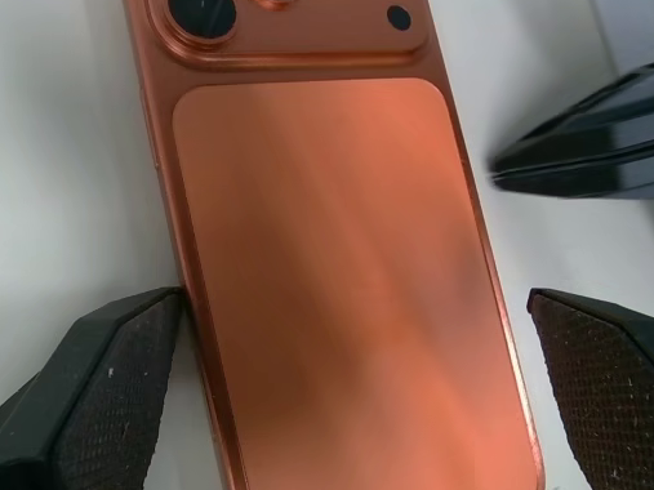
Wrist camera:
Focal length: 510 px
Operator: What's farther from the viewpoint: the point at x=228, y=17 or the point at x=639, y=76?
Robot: the point at x=639, y=76
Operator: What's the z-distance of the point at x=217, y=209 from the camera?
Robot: 92 mm
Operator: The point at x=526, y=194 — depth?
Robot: 147 mm
